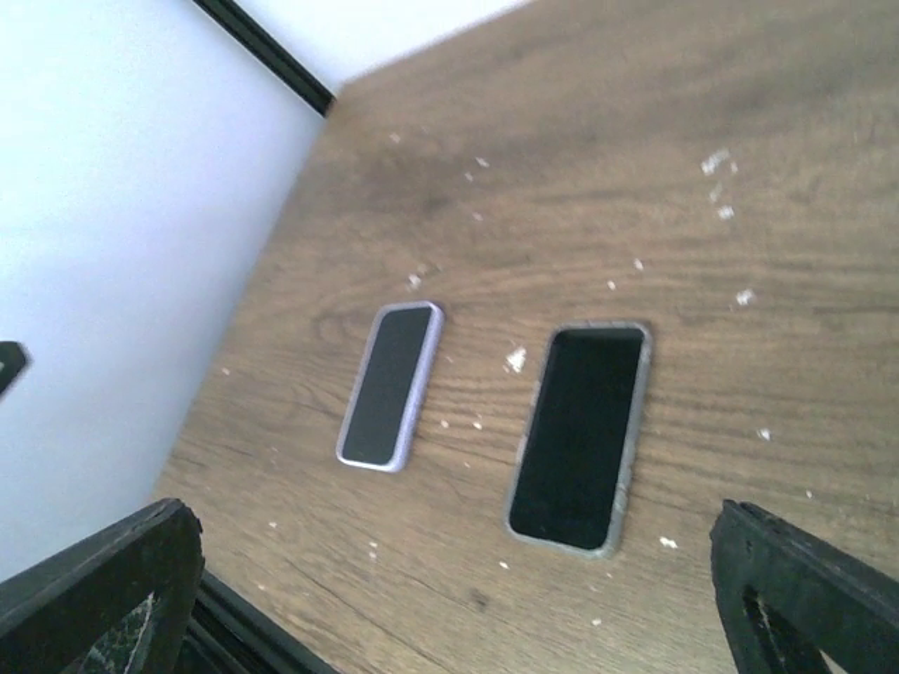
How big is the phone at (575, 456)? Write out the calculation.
Actual span ≈ 14.8 cm
Opposite edges: (559, 546), (600, 324)
Apparent span = √((600 - 559)² + (546 - 324)²) = 226 px
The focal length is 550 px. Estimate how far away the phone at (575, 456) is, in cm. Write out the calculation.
Depth = focal length · actual span / apparent span = 550 · 14.8 / 226 = 36.0 cm
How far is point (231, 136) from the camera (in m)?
0.819
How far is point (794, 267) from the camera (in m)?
0.318
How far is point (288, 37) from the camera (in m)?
0.827
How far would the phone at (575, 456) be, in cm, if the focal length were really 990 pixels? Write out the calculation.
Depth = focal length · actual span / apparent span = 990 · 14.8 / 226 = 64.8 cm
